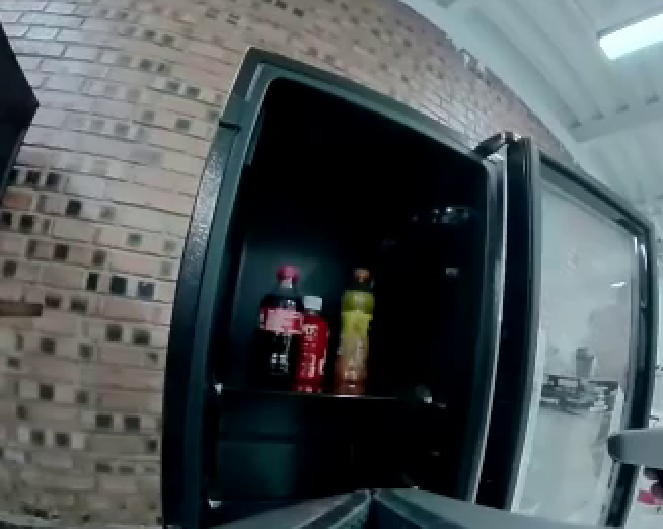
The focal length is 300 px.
Is pixel x=574, y=284 nearer than 20 centimeters to the camera or not? Answer: no
Find the depth of pixel x=102, y=361. Answer: 69.7 centimeters
When you look at this photo, can you tell me which of the two, pixel x=445, y=94 or pixel x=532, y=223, is positioned farther away from the camera that took it? Answer: pixel x=445, y=94
